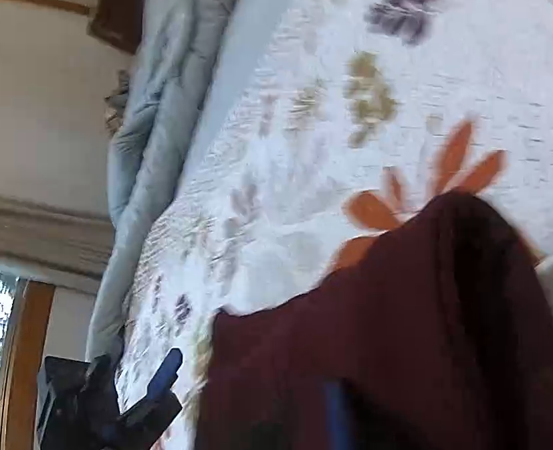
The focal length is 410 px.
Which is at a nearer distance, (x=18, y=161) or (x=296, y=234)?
(x=296, y=234)

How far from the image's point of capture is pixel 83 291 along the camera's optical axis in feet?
5.754

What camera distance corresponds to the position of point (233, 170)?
63.8 centimetres

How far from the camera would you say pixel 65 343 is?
1.663m

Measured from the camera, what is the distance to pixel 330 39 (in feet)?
1.314

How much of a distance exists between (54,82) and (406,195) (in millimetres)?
2390

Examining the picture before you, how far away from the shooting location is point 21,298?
1675 millimetres

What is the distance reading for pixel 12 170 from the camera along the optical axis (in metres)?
1.838

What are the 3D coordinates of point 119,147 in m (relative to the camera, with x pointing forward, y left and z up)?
(1.316, 0.531, 0.275)

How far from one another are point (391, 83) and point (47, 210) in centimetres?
188.8

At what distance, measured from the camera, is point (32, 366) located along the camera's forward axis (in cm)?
155.1

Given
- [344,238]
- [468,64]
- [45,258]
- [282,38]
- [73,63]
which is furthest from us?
[73,63]

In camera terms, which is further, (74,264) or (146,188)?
(74,264)

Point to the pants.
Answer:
(412, 335)

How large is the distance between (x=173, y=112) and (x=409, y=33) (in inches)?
35.22

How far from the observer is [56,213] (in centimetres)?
177.7

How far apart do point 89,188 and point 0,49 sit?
101.7 cm

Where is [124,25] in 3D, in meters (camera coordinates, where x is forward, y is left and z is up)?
(1.932, 0.822, 1.096)

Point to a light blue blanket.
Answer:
(184, 7)
